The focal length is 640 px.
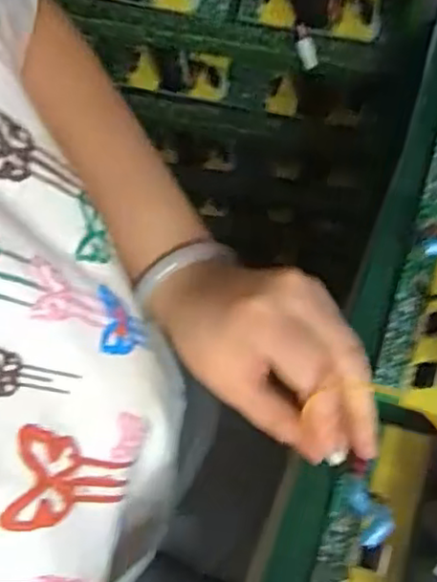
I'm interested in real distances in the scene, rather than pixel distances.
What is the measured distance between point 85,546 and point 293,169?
58.2 centimetres

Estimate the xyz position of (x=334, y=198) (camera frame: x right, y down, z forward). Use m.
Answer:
(0.143, -0.108, 0.789)

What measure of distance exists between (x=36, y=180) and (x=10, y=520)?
132mm

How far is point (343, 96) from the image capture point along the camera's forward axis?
657 mm

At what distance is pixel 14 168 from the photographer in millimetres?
264

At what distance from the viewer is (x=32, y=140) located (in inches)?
10.64

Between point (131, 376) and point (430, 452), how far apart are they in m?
0.176

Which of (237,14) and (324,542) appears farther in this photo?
(237,14)

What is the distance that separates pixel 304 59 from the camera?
1.783 ft

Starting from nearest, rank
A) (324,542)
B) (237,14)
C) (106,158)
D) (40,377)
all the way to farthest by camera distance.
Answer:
(40,377), (324,542), (106,158), (237,14)

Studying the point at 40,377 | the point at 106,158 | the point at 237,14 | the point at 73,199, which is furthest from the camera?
the point at 237,14

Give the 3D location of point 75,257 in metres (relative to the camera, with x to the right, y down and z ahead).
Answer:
(-0.058, -0.011, 0.284)

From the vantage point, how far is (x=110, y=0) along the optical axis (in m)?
0.587

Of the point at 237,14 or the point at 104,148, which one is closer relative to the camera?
the point at 104,148

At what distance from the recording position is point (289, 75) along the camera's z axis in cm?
65.9

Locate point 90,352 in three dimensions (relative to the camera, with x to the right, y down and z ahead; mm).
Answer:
(-52, 28, 279)

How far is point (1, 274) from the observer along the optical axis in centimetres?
24.7

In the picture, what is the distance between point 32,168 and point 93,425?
0.105 m

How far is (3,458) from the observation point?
0.814ft

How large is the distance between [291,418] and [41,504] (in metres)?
0.119

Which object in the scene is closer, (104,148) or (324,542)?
(324,542)

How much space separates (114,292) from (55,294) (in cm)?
3.9

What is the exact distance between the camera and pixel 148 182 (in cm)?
38.3
